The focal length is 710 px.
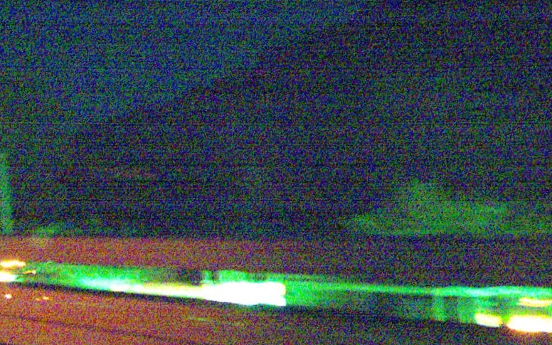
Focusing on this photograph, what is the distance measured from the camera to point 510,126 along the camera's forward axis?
1519 inches

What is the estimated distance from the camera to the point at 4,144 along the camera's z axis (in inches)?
2965

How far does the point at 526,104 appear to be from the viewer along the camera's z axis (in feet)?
135

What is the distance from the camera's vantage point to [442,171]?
47829 mm

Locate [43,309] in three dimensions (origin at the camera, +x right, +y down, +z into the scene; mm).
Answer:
(-6711, 3832, 20005)

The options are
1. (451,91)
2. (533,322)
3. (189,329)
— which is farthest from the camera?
(451,91)

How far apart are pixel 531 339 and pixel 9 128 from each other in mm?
81120

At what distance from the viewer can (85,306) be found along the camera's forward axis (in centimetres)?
2063

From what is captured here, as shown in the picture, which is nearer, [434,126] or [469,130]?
[469,130]

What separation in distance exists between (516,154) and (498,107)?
15.6 feet

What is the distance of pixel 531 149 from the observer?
40.9 metres

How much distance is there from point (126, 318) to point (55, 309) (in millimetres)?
3084

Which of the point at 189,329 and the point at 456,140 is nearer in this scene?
the point at 189,329

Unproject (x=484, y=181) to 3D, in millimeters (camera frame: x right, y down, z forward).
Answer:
(11634, 485, 40251)

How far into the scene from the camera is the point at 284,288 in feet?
10.2

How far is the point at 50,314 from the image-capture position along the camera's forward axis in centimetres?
1980

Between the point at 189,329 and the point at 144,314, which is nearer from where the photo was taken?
the point at 189,329

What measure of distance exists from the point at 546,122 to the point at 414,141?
741 centimetres

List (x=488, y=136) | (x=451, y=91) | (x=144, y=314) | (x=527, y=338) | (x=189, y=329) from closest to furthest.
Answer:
(x=527, y=338)
(x=189, y=329)
(x=144, y=314)
(x=488, y=136)
(x=451, y=91)

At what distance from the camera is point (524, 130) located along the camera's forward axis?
4062cm

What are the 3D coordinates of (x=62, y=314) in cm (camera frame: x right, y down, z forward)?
(-614, 398, 2001)

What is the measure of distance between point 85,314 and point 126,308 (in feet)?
7.70

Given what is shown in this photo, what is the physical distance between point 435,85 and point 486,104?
3.32 metres
